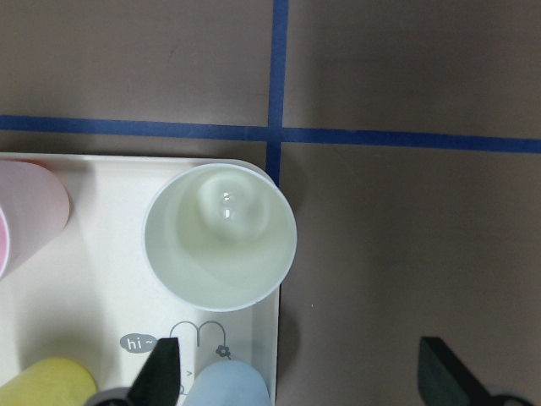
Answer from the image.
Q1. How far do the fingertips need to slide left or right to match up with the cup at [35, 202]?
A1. Left by 5.9 in

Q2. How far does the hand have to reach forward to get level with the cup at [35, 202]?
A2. About 2.7 in

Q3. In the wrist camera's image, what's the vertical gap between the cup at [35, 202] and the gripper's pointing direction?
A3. Up by 2.0 in

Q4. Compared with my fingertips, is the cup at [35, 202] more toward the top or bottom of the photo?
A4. Top

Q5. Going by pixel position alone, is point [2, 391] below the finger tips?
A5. Yes

